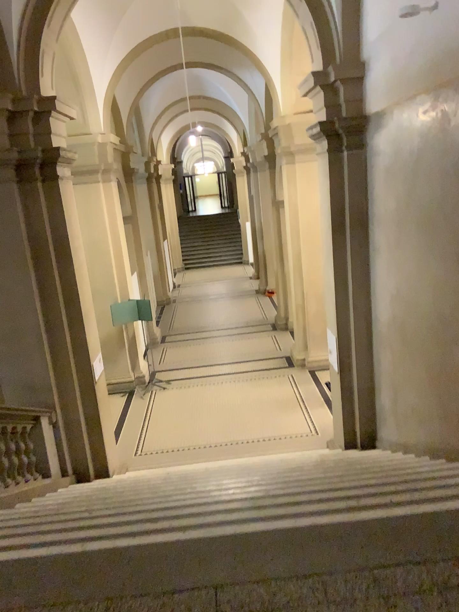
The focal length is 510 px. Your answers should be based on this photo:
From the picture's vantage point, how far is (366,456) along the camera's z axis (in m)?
4.22

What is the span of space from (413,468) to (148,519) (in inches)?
69.1

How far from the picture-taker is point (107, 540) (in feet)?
8.09

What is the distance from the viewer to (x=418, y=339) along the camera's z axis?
4.30m

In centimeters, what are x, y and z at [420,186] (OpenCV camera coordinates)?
(148, -87, 393)

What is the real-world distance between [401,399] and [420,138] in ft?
7.55

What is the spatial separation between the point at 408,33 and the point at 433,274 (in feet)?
5.97

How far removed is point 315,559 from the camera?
204 centimetres

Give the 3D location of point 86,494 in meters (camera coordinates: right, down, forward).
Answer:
(-1.02, 1.41, 3.65)

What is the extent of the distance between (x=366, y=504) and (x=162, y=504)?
1270mm

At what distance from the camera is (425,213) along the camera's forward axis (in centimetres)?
390

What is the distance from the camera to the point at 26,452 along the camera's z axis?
4750mm

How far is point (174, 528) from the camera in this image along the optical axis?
8.27ft

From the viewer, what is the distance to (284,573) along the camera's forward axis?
199 centimetres

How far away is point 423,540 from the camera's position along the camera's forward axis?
6.91 ft

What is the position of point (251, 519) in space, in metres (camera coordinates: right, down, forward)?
(0.11, 1.07, 2.48)
